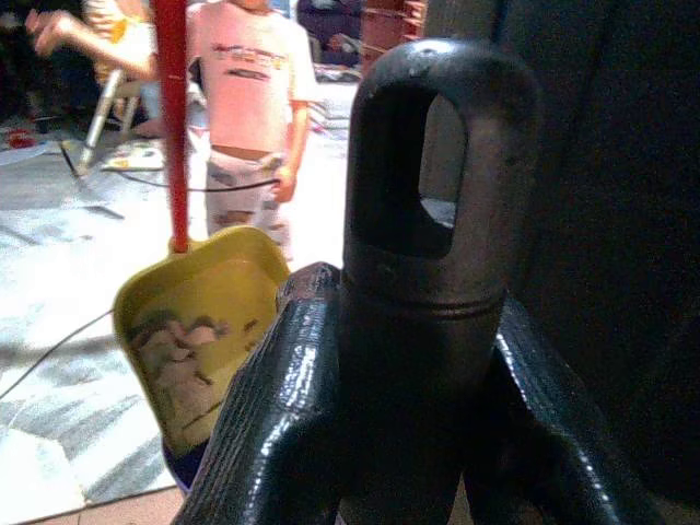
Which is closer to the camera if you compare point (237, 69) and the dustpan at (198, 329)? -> The dustpan at (198, 329) is the nearer one.
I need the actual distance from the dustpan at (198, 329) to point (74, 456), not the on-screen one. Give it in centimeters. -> About 57.9 centimeters, straight-line.
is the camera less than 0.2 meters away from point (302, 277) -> yep
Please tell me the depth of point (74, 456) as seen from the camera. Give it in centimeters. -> Maybe 92.5 centimeters.
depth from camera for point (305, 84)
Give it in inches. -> The camera is 46.6 inches from point (305, 84).
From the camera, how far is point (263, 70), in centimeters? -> Approximately 110.4 centimeters.
